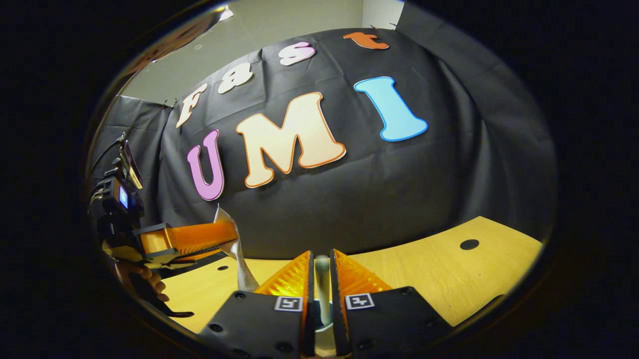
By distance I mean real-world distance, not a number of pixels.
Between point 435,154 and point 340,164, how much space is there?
32.0 cm

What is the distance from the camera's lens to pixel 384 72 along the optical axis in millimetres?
454

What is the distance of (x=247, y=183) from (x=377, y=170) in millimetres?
474

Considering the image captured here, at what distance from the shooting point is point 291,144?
542 mm

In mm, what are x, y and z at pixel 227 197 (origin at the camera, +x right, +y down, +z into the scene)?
(-386, 62, 596)

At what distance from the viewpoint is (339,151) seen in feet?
1.636

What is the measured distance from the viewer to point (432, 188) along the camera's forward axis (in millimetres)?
411

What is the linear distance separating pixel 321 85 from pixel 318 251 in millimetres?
716

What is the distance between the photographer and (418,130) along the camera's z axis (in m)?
0.422

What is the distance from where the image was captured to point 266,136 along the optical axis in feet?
1.859

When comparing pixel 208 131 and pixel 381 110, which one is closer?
pixel 381 110

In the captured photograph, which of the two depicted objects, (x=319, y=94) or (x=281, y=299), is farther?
(x=319, y=94)

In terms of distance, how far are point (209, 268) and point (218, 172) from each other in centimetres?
49.9

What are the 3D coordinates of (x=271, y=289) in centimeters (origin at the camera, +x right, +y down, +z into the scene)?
(-3.0, 7.4, 7.6)

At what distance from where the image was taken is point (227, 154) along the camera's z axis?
0.591 meters

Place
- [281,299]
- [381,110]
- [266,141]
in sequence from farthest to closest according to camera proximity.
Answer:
[266,141], [381,110], [281,299]

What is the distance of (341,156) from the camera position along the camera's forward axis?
0.497 meters

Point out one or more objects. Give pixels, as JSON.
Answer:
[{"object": "tube", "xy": [234, 249]}, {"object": "wooden desktop", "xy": [449, 279]}, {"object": "toothbrush", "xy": [322, 284]}]
